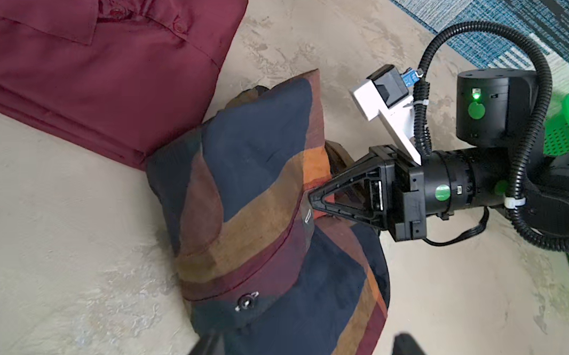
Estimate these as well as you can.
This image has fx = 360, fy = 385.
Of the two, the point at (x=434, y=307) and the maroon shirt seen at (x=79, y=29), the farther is the point at (x=434, y=307).
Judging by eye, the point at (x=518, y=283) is 557 mm from the camera.
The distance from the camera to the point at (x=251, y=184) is 281 mm.
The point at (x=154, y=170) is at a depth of 317 mm.
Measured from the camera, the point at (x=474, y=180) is 334 mm away.
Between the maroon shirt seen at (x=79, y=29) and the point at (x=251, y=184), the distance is 223 mm.
